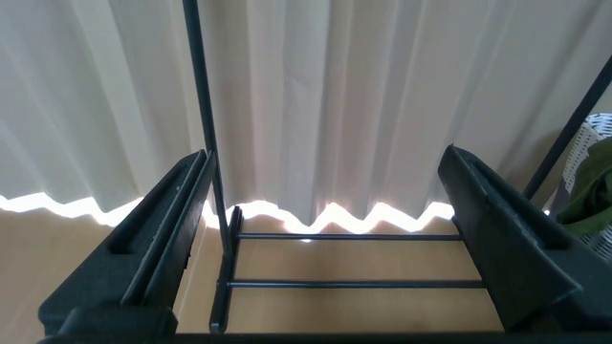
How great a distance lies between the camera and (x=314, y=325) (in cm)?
76.8

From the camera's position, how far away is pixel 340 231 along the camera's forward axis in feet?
3.246

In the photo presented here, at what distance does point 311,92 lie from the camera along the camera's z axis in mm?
696

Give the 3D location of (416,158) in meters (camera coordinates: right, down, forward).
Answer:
(0.326, -0.039, 0.879)

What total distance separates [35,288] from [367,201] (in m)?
0.954

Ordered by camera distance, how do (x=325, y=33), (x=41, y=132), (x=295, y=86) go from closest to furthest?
(x=325, y=33) → (x=295, y=86) → (x=41, y=132)

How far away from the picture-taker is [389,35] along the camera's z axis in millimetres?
662

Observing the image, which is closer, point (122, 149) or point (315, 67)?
point (315, 67)

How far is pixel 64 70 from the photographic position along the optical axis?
0.725m

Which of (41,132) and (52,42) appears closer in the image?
(52,42)

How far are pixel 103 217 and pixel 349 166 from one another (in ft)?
2.653

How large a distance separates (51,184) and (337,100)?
2.995 ft

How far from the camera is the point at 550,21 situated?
65.7 cm

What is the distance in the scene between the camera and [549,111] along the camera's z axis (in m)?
0.782

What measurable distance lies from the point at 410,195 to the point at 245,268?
0.543 metres

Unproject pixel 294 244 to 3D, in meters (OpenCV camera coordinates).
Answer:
(-0.022, 0.220, 0.951)

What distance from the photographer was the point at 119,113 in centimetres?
80.9

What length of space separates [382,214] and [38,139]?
3.381ft

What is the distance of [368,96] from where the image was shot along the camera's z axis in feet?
2.509

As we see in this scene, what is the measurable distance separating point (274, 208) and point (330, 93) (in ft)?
1.457

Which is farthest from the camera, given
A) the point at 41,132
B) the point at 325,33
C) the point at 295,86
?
the point at 41,132

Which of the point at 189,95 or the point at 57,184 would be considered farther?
the point at 57,184

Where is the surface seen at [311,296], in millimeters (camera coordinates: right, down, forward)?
(27, 331, 824)
